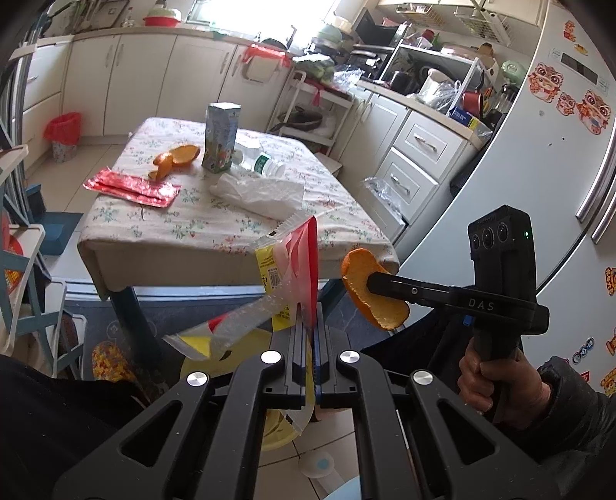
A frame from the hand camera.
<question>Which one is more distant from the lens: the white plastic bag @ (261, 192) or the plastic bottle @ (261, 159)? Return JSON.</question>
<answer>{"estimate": "plastic bottle"}</answer>
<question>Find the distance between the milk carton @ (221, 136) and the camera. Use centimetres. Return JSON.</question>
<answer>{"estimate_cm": 35.0}</answer>
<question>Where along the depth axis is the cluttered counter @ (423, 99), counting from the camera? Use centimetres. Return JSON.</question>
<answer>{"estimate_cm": 93.5}</answer>
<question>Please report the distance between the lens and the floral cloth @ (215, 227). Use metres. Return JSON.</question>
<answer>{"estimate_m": 0.285}</answer>
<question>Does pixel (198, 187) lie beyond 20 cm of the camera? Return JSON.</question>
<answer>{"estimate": true}</answer>
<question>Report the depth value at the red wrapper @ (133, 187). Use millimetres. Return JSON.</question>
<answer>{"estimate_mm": 267}</answer>
